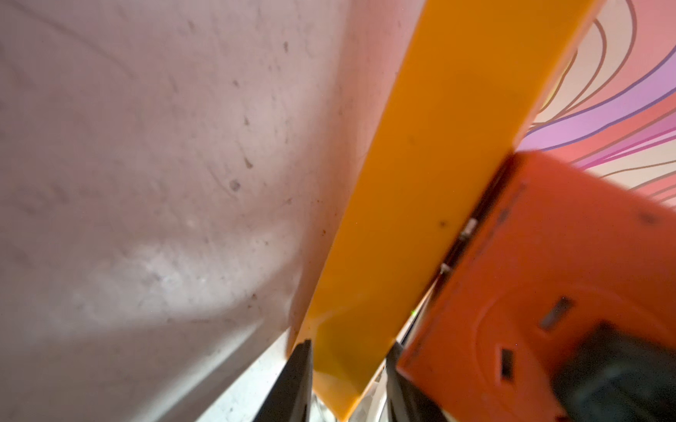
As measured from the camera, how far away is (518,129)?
0.057 m

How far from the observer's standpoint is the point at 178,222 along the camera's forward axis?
0.191ft

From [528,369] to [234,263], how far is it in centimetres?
7.7

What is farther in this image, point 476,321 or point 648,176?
point 648,176

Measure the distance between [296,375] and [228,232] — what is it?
0.145 feet

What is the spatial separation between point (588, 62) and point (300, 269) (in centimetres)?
48.9

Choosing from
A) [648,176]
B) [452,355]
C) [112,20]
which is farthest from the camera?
[648,176]

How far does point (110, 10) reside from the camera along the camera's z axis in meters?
0.040

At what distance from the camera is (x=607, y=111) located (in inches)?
13.96

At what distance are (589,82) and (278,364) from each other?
1.673 ft

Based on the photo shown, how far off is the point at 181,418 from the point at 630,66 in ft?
1.795

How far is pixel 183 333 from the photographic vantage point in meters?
0.068

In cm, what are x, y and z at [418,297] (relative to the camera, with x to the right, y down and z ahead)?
(2.4, 2.4, 7.6)

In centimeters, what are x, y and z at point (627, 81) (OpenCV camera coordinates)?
(38.6, -16.2, 33.1)

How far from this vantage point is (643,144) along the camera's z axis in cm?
34.4

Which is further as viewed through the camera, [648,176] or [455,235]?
[648,176]

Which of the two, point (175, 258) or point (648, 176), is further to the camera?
point (648, 176)

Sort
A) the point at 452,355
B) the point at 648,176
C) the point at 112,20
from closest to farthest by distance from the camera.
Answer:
the point at 112,20 → the point at 452,355 → the point at 648,176

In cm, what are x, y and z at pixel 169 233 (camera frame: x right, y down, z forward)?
(-3.6, 0.5, 5.7)

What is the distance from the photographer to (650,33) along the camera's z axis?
304 mm

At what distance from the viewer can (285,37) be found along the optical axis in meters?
0.063

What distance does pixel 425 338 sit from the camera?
0.065 meters

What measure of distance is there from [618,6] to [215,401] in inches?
21.34
